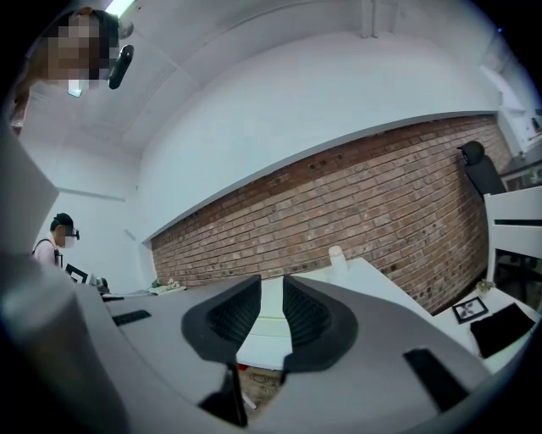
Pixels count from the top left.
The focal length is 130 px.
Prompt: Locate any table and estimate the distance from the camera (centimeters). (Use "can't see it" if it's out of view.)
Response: (373, 284), 34 cm

